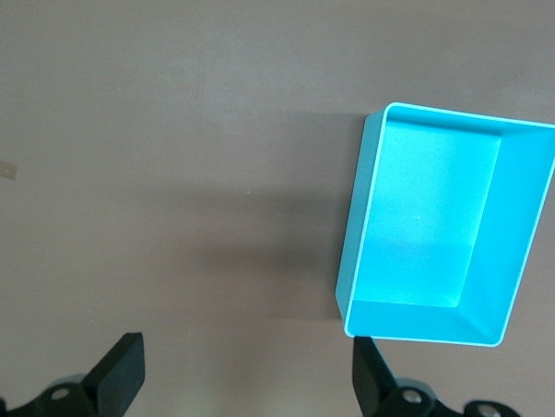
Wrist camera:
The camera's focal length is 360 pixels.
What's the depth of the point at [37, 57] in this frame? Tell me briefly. 19.1 inches from the camera.
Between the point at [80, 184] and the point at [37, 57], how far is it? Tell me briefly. Around 7.0 inches, point to point.
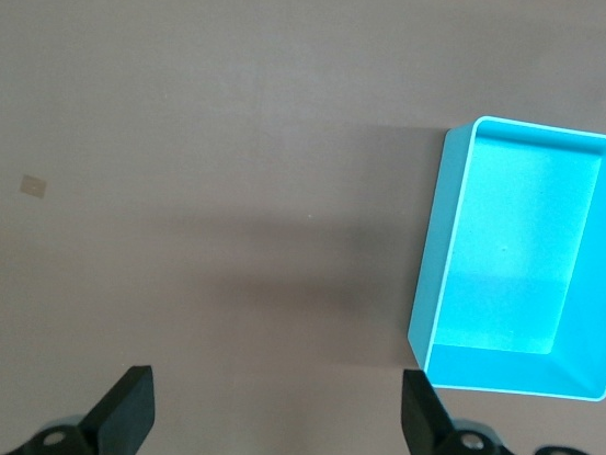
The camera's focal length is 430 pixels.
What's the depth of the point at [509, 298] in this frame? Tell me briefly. 23.4 inches from the camera.
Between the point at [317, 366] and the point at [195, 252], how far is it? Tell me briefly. Around 9.2 inches, point to point.
